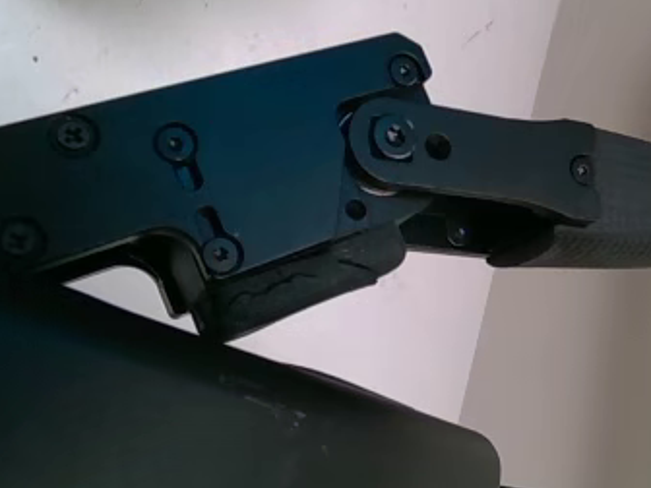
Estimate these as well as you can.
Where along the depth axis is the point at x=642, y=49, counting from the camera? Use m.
0.83
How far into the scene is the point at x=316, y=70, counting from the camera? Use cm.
9
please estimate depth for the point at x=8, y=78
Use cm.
25
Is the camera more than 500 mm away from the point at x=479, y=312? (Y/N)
Y
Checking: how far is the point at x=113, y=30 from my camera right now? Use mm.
286
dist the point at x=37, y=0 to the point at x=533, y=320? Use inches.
23
